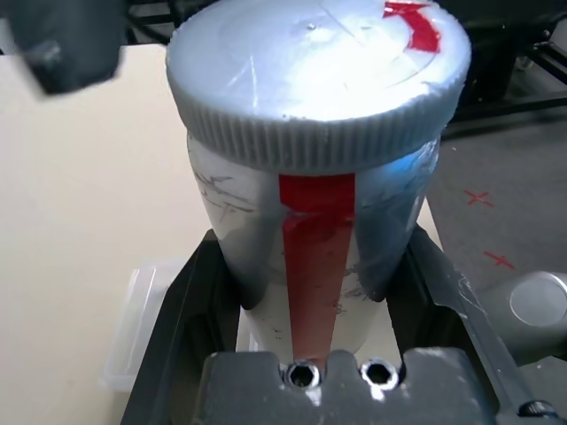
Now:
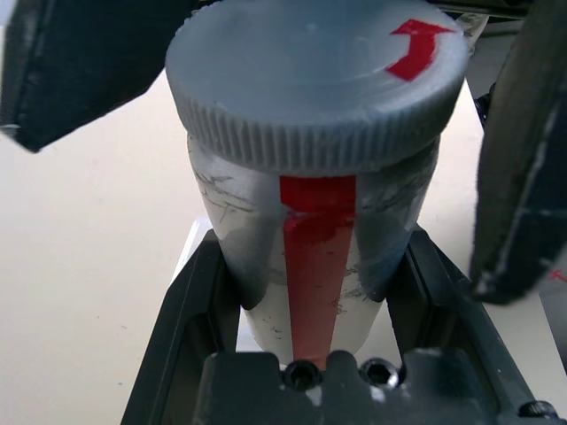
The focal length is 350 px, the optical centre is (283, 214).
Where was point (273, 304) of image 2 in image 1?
on the gripper
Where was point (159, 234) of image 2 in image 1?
[95, 278]
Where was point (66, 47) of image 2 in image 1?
out of view
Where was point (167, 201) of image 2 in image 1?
[103, 242]
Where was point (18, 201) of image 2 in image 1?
out of view
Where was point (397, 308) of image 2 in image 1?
on the gripper
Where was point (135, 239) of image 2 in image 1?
[69, 286]
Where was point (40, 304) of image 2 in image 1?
out of view
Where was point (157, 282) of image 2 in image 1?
[93, 331]
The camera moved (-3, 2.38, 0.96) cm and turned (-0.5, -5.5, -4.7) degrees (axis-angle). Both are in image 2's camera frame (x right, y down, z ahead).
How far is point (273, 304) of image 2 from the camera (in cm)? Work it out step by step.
Same point in image 1: it moves with the camera, so can't triangulate
Depth by eye ≈ 9.1 cm
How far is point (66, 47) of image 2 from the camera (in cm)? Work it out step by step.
Same point in image 1: out of view, so can't triangulate
Depth by eye ≈ 7.0 cm
